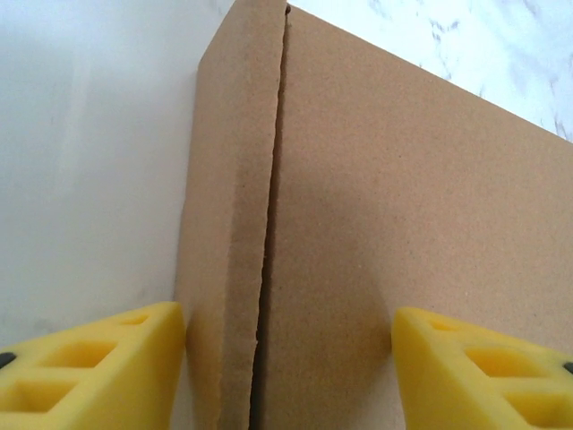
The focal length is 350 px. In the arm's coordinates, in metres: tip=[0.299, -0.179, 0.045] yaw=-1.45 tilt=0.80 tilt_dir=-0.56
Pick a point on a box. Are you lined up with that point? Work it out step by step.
Box: pixel (361, 188)
Spot straight below the gripper: (288, 322)
Gap right in the picture ≈ 0.019 m
Gap up in the picture ≈ 0.037 m
Picture right, in the arm's axes = (cos(yaw), sin(yaw)) = (cos(-1.45), sin(-1.45)) = (0.121, -0.993)
Picture up, in the arm's axes = (-sin(yaw), cos(yaw)) = (0.993, 0.121)
Move = gap right · picture right + gap up · picture up = 0.019 · (0.121, -0.993) + 0.037 · (0.993, 0.121) = (0.039, -0.014) m
Target = tip + move = (0.299, -0.179) + (0.039, -0.014) = (0.338, -0.193) m
Distance to move = √(0.039² + (-0.014)²) = 0.041 m
Lined up (within 0.02 m)? 0.041 ≥ 0.02, so no
